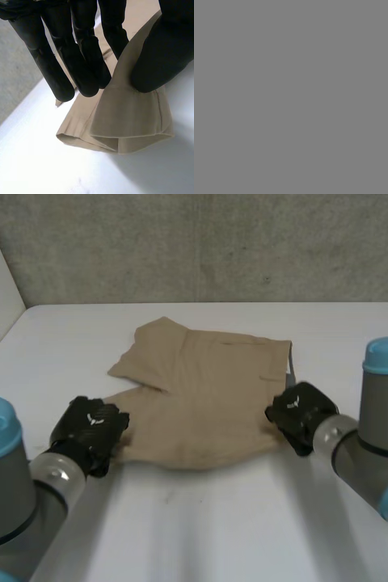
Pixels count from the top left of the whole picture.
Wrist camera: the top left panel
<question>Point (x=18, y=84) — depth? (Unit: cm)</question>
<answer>Maybe 66.9 cm.</answer>
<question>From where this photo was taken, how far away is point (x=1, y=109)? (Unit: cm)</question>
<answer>About 66.6 cm.</answer>
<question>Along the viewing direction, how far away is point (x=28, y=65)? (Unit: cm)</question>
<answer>66.9 cm, roughly.</answer>
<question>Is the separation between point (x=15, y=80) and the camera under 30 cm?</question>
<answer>no</answer>
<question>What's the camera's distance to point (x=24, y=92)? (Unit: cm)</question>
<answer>Looks like 68.6 cm.</answer>
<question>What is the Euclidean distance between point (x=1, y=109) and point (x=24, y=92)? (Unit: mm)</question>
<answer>I get 112 mm.</answer>
